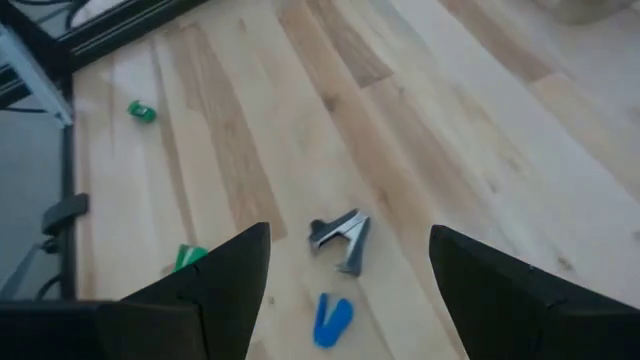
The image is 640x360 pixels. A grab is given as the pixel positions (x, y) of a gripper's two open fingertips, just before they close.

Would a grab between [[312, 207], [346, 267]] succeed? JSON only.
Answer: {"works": false, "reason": "finger_hits_object"}

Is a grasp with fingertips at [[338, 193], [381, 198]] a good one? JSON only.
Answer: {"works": false, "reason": "misses"}

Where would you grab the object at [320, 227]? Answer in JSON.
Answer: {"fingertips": [[310, 263], [377, 209]]}

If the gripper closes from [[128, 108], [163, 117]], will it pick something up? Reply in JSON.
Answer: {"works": true}

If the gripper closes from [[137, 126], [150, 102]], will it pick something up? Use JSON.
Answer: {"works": true}

